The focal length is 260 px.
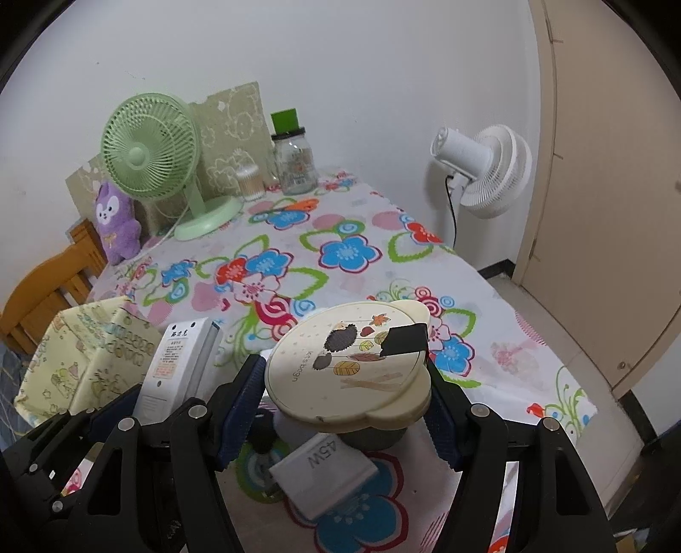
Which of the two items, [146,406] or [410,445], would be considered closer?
[146,406]

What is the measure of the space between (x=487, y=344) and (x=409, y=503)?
152mm

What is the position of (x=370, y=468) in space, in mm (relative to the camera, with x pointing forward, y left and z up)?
(134, -20, -109)

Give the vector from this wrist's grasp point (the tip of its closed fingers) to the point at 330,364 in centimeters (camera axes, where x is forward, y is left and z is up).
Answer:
(-2.3, 0.4, 0.6)

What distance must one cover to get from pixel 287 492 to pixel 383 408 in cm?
10.7

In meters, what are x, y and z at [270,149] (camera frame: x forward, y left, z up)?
(0.571, 0.170, 0.356)

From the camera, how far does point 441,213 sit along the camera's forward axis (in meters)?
0.86

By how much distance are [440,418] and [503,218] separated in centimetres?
119.6

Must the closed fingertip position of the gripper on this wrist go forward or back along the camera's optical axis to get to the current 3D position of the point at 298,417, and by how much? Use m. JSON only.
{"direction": "back", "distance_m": 0.041}

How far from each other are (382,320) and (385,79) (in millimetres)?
712

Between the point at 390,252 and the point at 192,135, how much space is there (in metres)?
0.38

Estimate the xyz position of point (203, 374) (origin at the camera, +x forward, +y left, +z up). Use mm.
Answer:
(138, 82, -50)

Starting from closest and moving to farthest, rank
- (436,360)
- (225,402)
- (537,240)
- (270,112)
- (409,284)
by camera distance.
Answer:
(225,402)
(436,360)
(409,284)
(270,112)
(537,240)

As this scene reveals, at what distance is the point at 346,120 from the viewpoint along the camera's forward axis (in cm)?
57.9

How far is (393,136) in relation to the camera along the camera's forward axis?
63.9 cm

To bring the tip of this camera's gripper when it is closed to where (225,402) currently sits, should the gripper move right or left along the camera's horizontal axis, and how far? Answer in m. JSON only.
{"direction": "left", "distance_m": 0.040}

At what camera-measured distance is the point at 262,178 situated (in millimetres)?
559

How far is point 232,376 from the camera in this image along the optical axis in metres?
0.23

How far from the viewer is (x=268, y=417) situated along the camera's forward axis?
190 millimetres

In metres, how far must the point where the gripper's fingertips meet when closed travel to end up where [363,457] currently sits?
0.07

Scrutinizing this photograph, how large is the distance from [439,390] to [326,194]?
48.7cm

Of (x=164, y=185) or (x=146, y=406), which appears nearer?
(x=146, y=406)

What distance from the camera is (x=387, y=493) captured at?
13.7 centimetres

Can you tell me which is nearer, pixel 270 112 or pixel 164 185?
pixel 164 185

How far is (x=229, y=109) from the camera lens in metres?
0.47

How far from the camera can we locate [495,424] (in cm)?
6.3

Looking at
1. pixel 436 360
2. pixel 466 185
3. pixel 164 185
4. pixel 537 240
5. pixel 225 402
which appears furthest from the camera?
pixel 537 240
